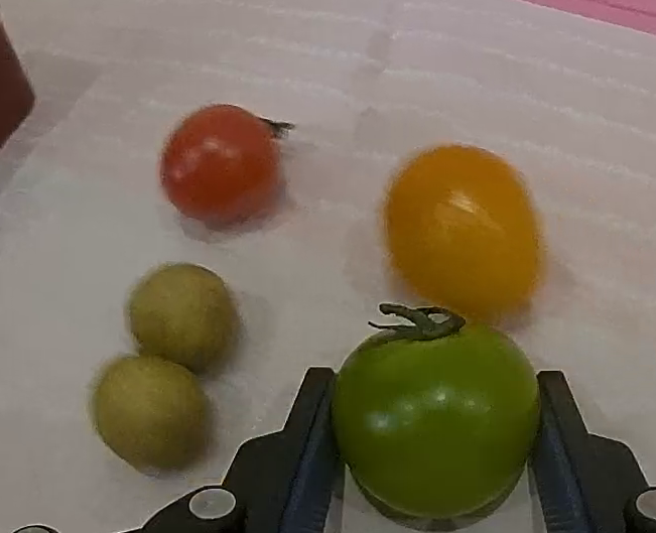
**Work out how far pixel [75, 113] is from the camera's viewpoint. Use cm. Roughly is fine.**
Looks like 21 centimeters.

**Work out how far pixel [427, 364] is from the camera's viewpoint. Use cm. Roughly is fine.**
Looks like 10 centimeters.

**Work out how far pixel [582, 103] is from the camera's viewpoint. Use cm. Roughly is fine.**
Looks like 18 centimeters.

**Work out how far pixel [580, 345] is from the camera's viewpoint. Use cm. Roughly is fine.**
Looks like 13 centimeters.

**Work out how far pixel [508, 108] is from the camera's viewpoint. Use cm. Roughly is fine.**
Looks like 18 centimeters.

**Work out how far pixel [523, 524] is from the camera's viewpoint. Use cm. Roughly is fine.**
Looks like 11 centimeters.

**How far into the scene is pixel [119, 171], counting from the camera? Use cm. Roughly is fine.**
About 19 centimeters from the camera.

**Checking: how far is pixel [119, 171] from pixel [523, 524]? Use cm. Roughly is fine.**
approx 15 centimeters

